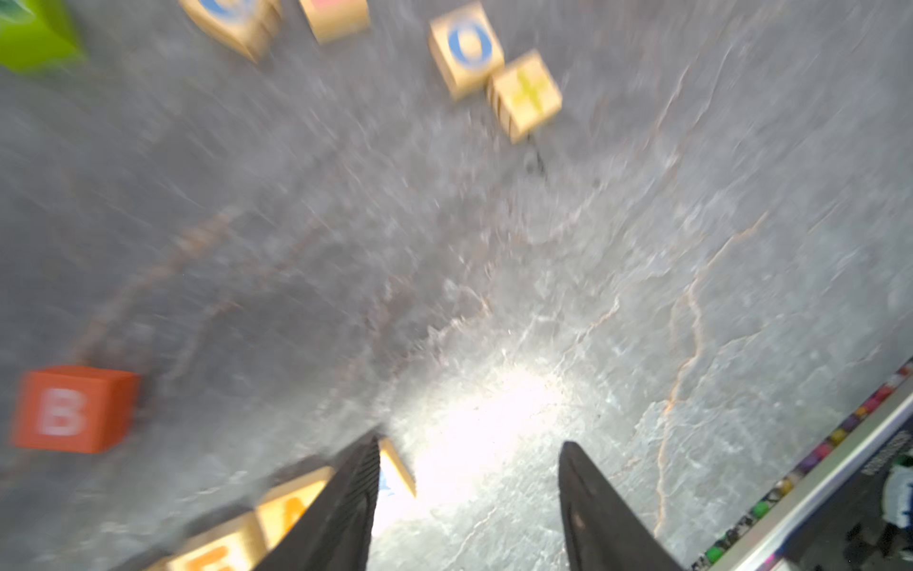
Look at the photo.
Operator: Ignoring left-right and up-down, how far ahead of the fingers along the gripper's pointing direction is the block at [464, 46] (inches)?
Robot: 5
Operator: In the wrist camera image, what side-to-side and up-down translation aligns the tool tip with the block at [464, 46] (inches)? Use signs: + is right and down.
Robot: [0, -5]
